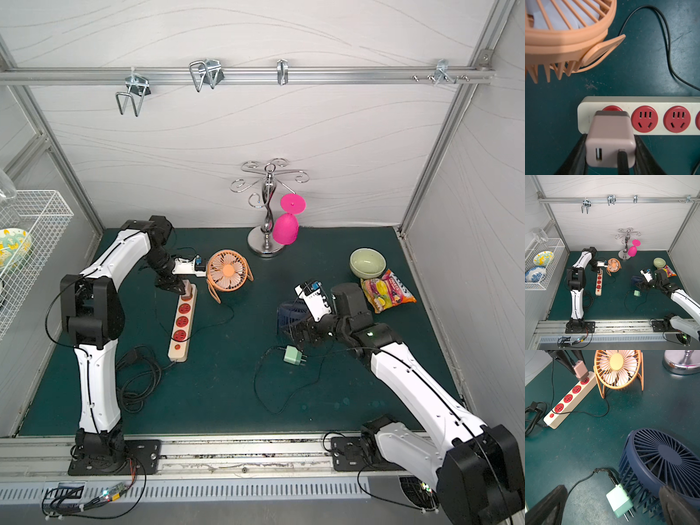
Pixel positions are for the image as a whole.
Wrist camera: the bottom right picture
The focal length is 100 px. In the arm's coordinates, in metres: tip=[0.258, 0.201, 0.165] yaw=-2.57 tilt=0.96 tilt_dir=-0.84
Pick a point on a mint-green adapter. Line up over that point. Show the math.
Mint-green adapter: pixel (619, 501)
Where the gripper would land: (624, 490)
Error right in the picture: about -0.011 m
Error up in the picture: about -0.018 m
Picture right, in the arm's axes = (cos(yaw), sin(yaw)) = (cos(-2.57), sin(-2.57)) = (-0.841, -0.541)
Picture up, in the arm's axes = (-sin(yaw), cos(yaw)) = (0.541, -0.841)
Move = error right * picture right + error up * picture up = -0.011 * (-0.841, -0.541) + (-0.018) * (0.541, -0.841) = (0.000, 0.021) m
Target = tip + move = (0.258, 0.201) + (0.000, 0.021) = (0.258, 0.222) m
Distance to move = sqrt(0.000^2 + 0.021^2) = 0.021 m
Lined up before moving (within 0.02 m)? 0.021 >= 0.02, so no
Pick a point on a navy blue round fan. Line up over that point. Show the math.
Navy blue round fan: pixel (669, 462)
Where the gripper would land: (624, 490)
Error right in the picture: about 0.075 m
Error up in the picture: about 0.036 m
Picture right, in the arm's axes = (cos(yaw), sin(yaw)) = (cos(-2.57), sin(-2.57)) = (-0.841, -0.541)
Picture up, in the arm's axes = (-sin(yaw), cos(yaw)) = (0.541, -0.841)
Move = error right * picture right + error up * picture up = 0.075 * (-0.841, -0.541) + 0.036 * (0.541, -0.841) = (-0.044, -0.071) m
Target = tip + move = (0.258, 0.201) + (-0.044, -0.071) = (0.214, 0.130) m
Distance to move = sqrt((-0.044)^2 + (-0.071)^2) = 0.084 m
Lined up before moving (within 0.02 m)? 0.084 >= 0.02, so no
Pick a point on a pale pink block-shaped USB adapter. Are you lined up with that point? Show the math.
Pale pink block-shaped USB adapter: pixel (580, 370)
Where the gripper would land: (624, 490)
Error right in the picture: about -0.117 m
Error up in the picture: about 0.328 m
Picture right, in the arm's axes = (cos(yaw), sin(yaw)) = (cos(-2.57), sin(-2.57)) = (-0.841, -0.541)
Picture up, in the arm's axes = (-sin(yaw), cos(yaw)) = (0.541, -0.841)
Move = error right * picture right + error up * picture up = -0.117 * (-0.841, -0.541) + 0.328 * (0.541, -0.841) = (0.276, -0.213) m
Target = tip + move = (0.258, 0.201) + (0.276, -0.213) = (0.534, -0.012) m
Distance to move = sqrt(0.276^2 + (-0.213)^2) = 0.349 m
Lined up (within 0.02 m)? 0.349 >= 0.02, so no
